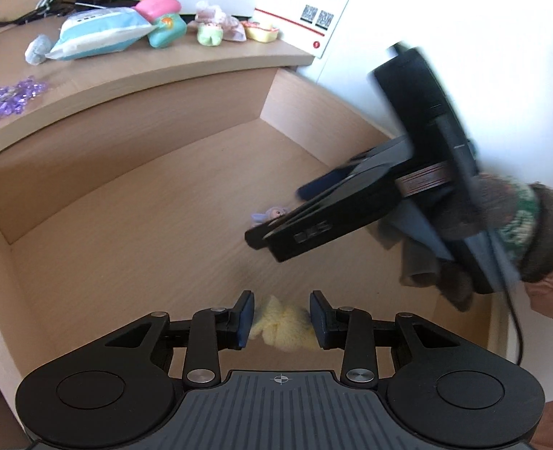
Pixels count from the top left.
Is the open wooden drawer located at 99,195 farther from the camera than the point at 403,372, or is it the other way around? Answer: the open wooden drawer located at 99,195
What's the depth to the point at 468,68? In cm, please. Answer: 23.0 cm
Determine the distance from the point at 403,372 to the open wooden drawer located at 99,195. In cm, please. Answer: 26.9 cm
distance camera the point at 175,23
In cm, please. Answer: 19.9 cm
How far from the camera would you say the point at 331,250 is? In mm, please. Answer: 276 mm
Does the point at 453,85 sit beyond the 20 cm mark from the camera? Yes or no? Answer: yes
